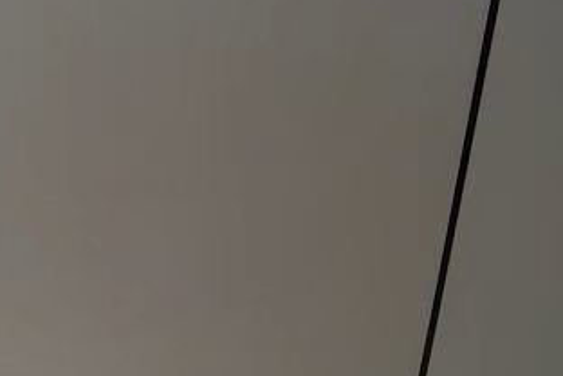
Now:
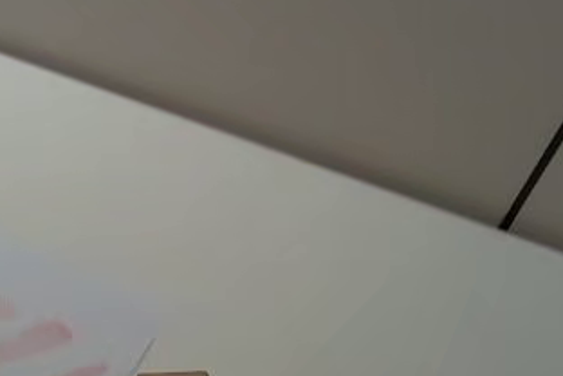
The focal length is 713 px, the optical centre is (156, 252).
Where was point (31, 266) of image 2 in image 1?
out of view
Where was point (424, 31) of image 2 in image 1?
[298, 360]
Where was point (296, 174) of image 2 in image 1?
out of view
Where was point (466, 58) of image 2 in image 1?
[331, 374]
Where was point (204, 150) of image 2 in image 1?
out of view
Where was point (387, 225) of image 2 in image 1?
out of view
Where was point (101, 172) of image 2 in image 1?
out of view
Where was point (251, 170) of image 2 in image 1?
out of view
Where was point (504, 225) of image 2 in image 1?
out of view
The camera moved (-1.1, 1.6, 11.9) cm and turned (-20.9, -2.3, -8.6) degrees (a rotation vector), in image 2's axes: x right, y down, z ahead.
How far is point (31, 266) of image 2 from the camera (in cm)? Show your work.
In image 1: out of view, so can't triangulate
Estimated depth: about 29.7 cm
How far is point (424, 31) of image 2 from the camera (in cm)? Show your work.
In image 1: (298, 360)
Lens distortion: small
Without the rotation = (298, 360) rotated by (20.9, 2.3, 8.6) degrees = (331, 120)
Shift in x = 331 - 424 = -93 px
Pixels from centre = 331 - 156 = 175 px
Depth = (focal length * move right - pixels from centre * move ahead) / shift = (713 * (-1.1) - 175 * 11.9) / (-93) = (-784.3 - 2082.5) / (-93) = -2866.8 / (-93) = 30.8 cm
